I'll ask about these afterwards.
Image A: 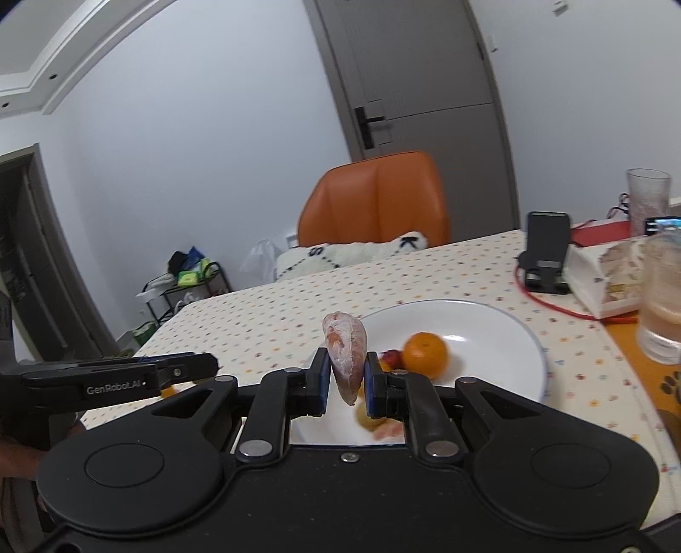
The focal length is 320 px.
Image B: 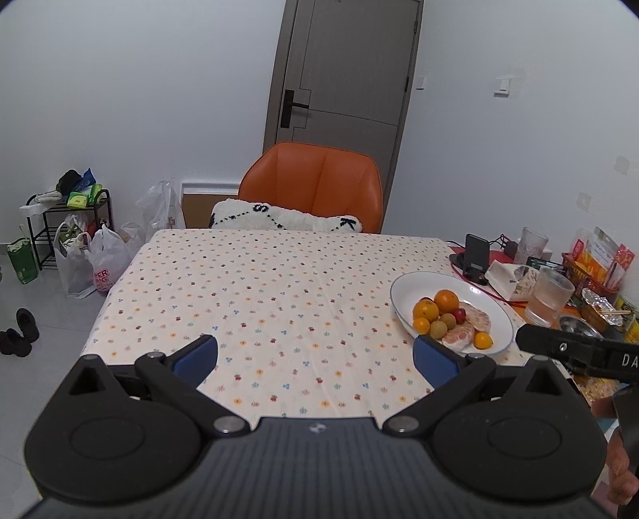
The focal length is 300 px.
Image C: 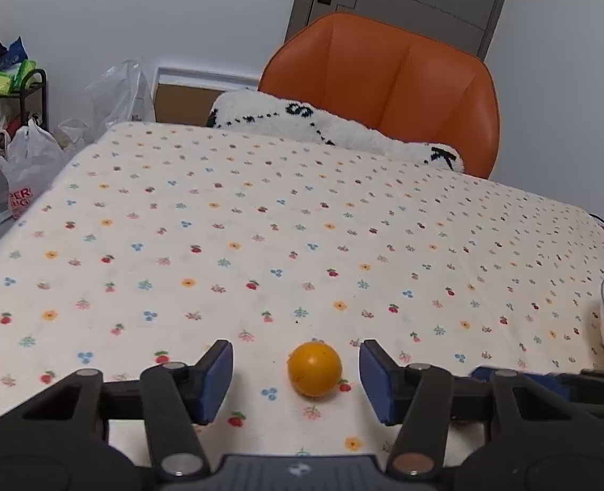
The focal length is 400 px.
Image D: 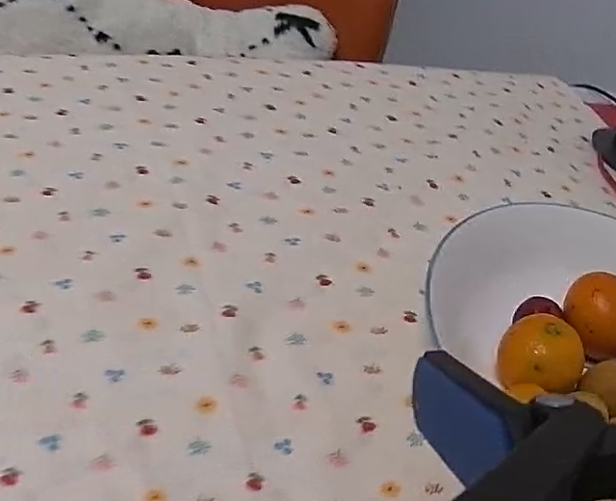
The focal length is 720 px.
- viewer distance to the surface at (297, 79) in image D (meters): 0.53
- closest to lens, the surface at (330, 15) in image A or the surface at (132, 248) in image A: surface at (330, 15) in image A
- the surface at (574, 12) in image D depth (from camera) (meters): 1.25
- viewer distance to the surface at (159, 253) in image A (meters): 2.01
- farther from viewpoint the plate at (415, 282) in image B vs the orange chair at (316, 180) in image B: orange chair
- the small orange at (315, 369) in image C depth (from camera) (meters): 0.17
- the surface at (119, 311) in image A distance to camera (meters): 2.30
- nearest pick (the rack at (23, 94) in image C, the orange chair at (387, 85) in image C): orange chair
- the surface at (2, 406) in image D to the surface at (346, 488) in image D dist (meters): 0.13
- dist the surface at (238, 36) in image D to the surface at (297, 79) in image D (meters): 0.23
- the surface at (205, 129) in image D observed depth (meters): 0.45
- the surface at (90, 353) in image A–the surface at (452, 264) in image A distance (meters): 3.34
